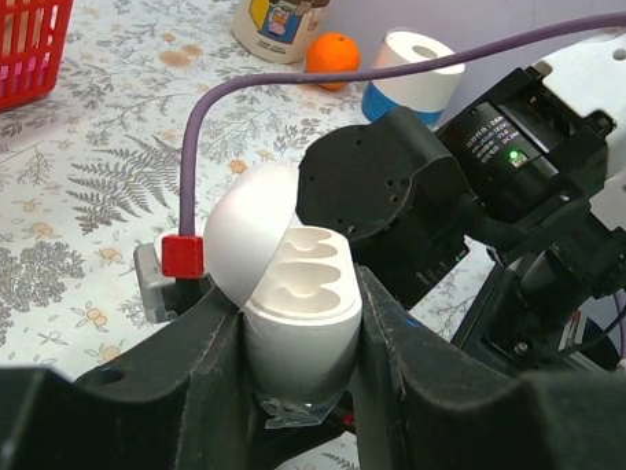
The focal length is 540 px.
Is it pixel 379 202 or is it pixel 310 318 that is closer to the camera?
pixel 310 318

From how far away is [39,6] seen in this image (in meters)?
0.454

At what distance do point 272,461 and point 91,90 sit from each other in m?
0.443

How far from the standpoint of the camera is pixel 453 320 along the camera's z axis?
52.7cm

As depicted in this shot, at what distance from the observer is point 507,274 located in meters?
0.603

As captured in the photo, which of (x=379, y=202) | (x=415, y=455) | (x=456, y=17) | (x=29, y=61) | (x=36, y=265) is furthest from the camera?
(x=456, y=17)

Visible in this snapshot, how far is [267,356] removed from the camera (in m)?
0.104

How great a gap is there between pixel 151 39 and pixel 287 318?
69.2cm

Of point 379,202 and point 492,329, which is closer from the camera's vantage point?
point 379,202

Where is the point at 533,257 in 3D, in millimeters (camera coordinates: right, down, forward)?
(254, 26, 622)

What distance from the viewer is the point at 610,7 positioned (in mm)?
654

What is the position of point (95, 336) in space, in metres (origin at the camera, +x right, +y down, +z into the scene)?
(-0.158, 0.073, 0.392)

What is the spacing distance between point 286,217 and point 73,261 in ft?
1.229

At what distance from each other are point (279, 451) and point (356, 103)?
1.756 ft

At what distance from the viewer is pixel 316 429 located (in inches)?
13.43

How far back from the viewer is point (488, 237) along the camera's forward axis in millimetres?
278

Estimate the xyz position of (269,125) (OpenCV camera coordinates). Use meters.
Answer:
(-0.053, -0.133, 0.653)

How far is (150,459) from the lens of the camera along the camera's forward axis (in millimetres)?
56

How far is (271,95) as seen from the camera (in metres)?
0.701

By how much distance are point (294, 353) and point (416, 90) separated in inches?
24.90

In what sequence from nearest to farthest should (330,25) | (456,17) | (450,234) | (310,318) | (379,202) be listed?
(310,318) < (379,202) < (450,234) < (456,17) < (330,25)

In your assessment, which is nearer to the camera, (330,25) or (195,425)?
(195,425)

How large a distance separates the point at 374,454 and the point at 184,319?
0.136ft
